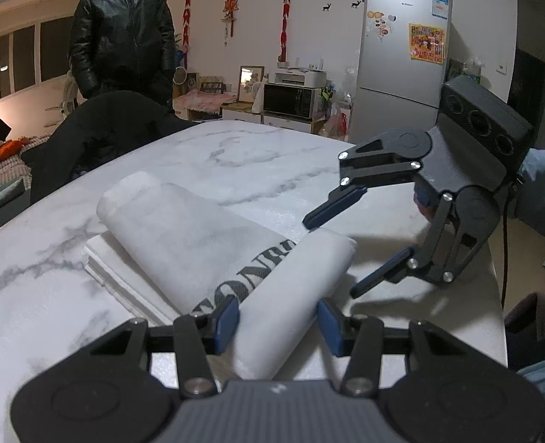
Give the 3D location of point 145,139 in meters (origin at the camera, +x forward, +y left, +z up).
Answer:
(0.855, 0.444, 0.292)

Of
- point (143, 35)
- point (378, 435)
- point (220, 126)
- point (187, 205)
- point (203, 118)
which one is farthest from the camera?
point (203, 118)

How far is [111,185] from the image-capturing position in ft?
1.114

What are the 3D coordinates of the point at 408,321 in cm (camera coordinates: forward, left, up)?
(18.0, -10.4, -7.5)

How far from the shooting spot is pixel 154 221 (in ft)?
0.661

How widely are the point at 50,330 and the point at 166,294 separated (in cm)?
10.8

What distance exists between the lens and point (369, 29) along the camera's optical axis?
137.0cm

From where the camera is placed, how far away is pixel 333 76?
2.137 m

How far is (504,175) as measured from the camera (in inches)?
6.17

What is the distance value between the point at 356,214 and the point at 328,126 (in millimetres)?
1914

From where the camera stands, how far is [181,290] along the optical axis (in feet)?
0.557

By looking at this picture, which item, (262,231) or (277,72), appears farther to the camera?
(277,72)

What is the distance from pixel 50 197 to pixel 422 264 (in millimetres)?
468

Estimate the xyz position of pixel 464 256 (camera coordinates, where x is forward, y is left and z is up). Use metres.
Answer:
(0.160, -0.138, -0.023)

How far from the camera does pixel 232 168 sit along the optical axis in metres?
0.390

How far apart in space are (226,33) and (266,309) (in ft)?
10.185

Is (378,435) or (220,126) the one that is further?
(220,126)

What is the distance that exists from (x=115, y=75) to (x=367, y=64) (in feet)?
4.818

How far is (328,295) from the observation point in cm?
17.8

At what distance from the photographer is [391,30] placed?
1297 millimetres

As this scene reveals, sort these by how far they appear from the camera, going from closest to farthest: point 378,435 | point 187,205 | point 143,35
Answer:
point 378,435 → point 187,205 → point 143,35

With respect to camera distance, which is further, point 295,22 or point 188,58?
point 188,58

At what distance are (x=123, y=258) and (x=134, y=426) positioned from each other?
210 mm
